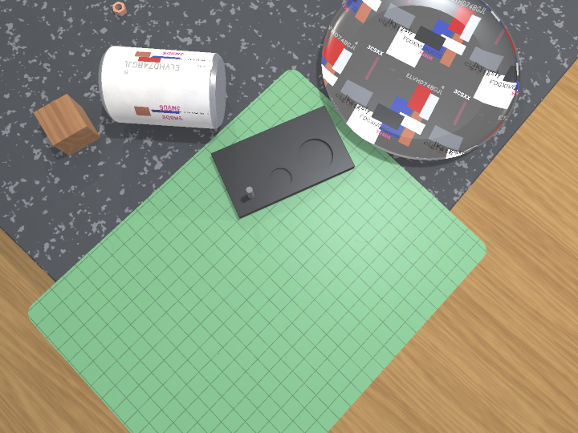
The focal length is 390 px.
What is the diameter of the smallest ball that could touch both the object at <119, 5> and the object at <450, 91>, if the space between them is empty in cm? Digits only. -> 23.1
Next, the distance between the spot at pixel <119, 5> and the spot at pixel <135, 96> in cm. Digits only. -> 16.3
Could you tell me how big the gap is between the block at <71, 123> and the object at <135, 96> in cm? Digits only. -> 2.6
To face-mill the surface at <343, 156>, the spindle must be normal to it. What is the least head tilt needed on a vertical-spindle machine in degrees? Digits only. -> 0
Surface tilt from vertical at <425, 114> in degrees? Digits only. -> 90
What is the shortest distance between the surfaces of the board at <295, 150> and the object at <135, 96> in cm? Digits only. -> 2.1
